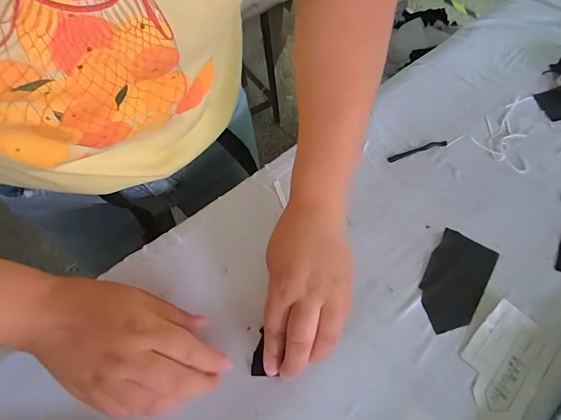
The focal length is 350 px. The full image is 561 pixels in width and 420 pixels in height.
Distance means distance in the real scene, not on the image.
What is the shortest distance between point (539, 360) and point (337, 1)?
0.332 metres

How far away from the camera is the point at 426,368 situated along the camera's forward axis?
0.284 metres

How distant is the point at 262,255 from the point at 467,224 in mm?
211

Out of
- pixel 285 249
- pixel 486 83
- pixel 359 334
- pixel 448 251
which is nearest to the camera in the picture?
pixel 285 249

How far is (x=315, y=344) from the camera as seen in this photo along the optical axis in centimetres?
25.7

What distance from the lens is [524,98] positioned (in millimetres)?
426

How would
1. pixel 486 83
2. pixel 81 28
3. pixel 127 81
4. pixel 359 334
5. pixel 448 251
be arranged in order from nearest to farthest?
1. pixel 81 28
2. pixel 127 81
3. pixel 359 334
4. pixel 448 251
5. pixel 486 83

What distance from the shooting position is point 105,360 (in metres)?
0.234

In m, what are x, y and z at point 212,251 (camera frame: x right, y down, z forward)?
(-0.067, 0.042, 0.353)

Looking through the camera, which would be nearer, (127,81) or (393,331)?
(127,81)

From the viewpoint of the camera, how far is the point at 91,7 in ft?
0.589

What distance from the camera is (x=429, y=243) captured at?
1.113 ft

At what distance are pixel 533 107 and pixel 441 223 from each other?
0.708ft

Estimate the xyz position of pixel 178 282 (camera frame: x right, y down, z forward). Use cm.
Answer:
(-9.5, 6.9, 33.4)

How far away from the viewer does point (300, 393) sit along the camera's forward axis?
0.280 m

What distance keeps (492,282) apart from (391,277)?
3.72 inches

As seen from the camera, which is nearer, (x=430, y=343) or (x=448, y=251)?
(x=430, y=343)

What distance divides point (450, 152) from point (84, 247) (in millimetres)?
491

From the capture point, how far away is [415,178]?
0.379 metres

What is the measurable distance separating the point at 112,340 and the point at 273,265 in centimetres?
12.0

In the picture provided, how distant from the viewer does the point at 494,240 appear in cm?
33.5

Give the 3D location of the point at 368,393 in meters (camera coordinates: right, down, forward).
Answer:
(0.072, 0.150, 0.275)

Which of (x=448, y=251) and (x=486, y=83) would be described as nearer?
(x=448, y=251)
